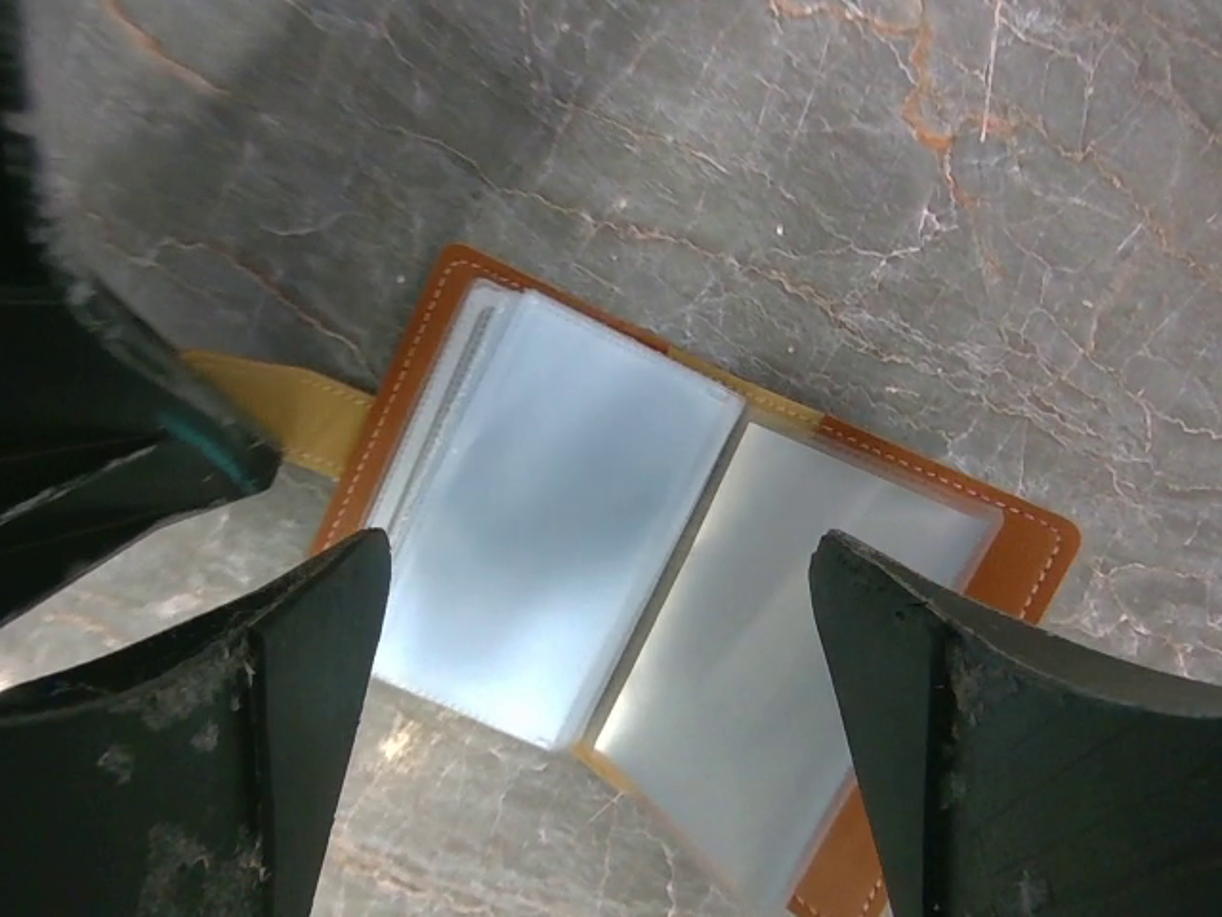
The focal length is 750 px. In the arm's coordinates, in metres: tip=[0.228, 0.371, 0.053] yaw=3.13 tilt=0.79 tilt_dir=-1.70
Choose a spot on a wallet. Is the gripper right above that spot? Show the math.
Wallet: pixel (604, 511)
Where the gripper would land: (585, 527)
Error right in the picture: about 0.004 m
Error up in the picture: about 0.003 m
Picture right, in the arm's axes = (cos(yaw), sin(yaw)) = (cos(3.13), sin(3.13)) = (-1.000, 0.012)
Picture up, in the arm's axes = (-sin(yaw), cos(yaw)) = (-0.012, -1.000)
Move = error right * picture right + error up * picture up = 0.004 * (-1.000, 0.012) + 0.003 * (-0.012, -1.000) = (-0.004, -0.003) m
Goal = tip + move = (0.228, 0.371) + (-0.004, -0.003) = (0.224, 0.368) m
Length of the move = sqrt((-0.004)^2 + (-0.003)^2) = 0.005 m
Lined up (within 0.02 m)? 0.005 < 0.02, so yes
